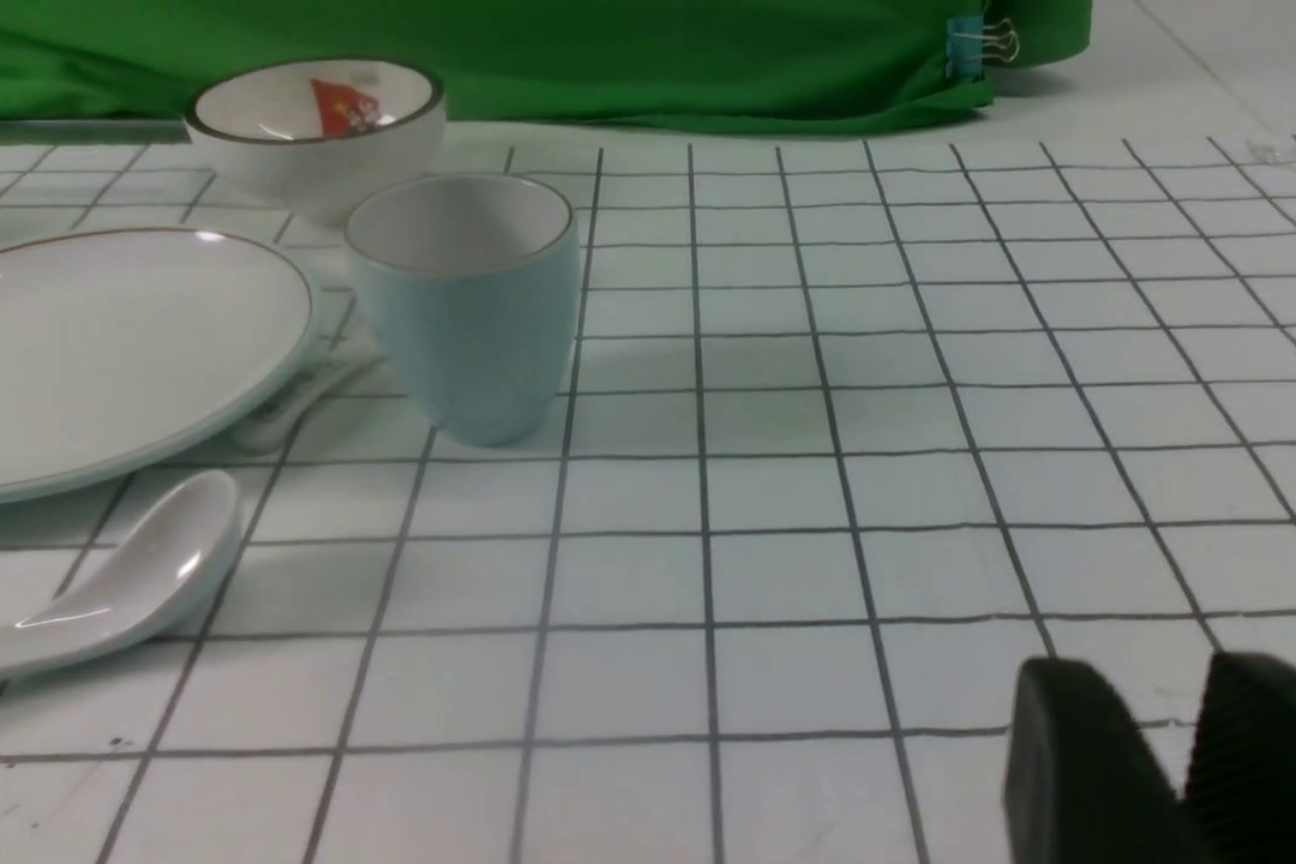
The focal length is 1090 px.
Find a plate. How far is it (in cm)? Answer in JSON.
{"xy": [137, 325], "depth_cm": 42.9}
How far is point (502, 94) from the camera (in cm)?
59.9
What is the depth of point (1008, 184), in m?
0.55
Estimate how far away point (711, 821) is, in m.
0.26
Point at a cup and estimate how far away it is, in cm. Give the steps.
Location: (462, 238)
Opposite edges: (454, 175), (484, 445)
Span in the image = √((484 - 454)² + (445 - 175)²) = 272 px
True span ≈ 9.3 cm
Depth = focal length × true span / span in the image = 1090 × 9.3 / 272 = 37.3 cm
